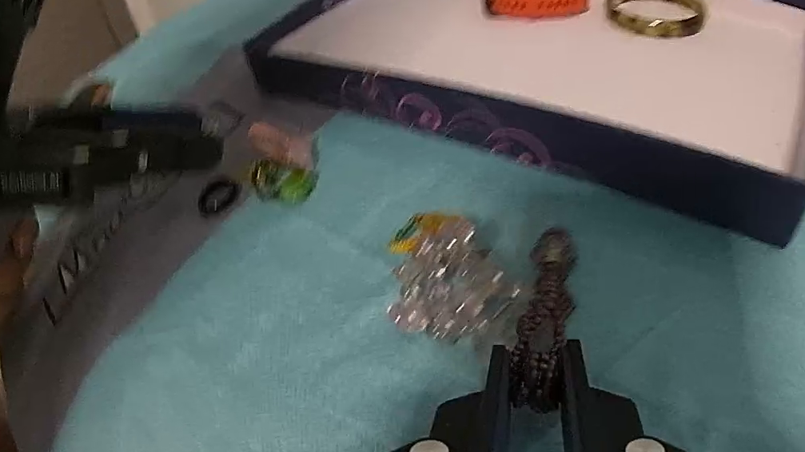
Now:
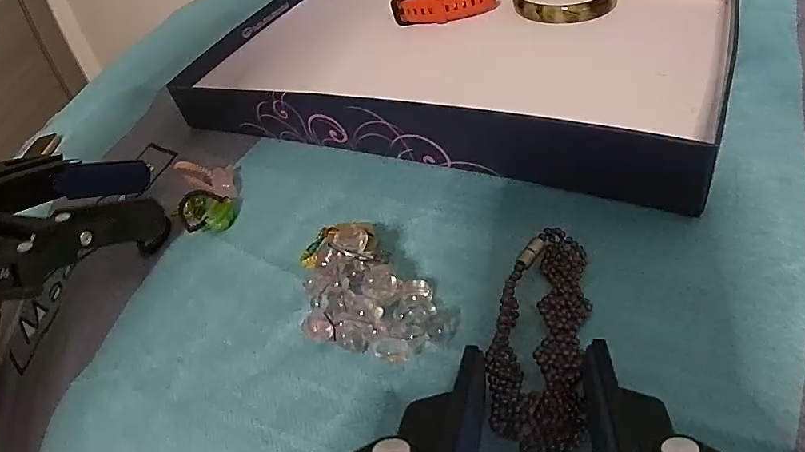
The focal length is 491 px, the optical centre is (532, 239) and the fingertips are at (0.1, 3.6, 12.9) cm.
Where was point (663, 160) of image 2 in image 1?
[756, 190]
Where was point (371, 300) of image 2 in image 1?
[468, 295]
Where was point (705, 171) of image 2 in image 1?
[795, 206]
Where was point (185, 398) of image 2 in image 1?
[247, 373]
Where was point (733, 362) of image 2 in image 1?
out of view
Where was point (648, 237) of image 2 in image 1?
[736, 263]
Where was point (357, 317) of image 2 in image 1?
[455, 311]
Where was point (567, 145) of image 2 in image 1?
[666, 163]
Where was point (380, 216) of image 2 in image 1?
[474, 210]
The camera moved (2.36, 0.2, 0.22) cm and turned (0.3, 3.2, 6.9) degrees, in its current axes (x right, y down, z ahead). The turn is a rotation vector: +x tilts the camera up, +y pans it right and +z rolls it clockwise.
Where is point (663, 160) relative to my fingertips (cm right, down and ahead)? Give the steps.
Same point in image 1: (756, 190)
Lens distortion: too large to triangulate
Depth by eye ≈ 14.5 cm
Right of the camera = (x - centre x) · depth / focal length = (663 - 532) · 14.5 / 491 = 3.9 cm
Down from the camera = (y - centre y) · depth / focal length = (160 - 239) · 14.5 / 491 = -2.3 cm
From the fingertips = (right, down, depth) - fingertips = (3.9, -2.3, 14.5) - (0.1, 3.6, 12.9) = (3.8, -5.9, 1.6) cm
If I closed now, would that point be between the fingertips? no
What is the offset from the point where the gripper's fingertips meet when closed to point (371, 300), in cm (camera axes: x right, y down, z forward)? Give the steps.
Same point in image 1: (468, 295)
Lens distortion: too large to triangulate
Depth by eye ≈ 14.1 cm
Right of the camera ≈ -4.8 cm
Down from the camera ≈ 1.8 cm
From the fingertips = (right, down, depth) - fingertips = (-4.8, 1.8, 14.1) - (0.1, 3.6, 12.9) = (-4.9, -1.8, 1.2) cm
If I closed now, would that point be between the fingertips? no
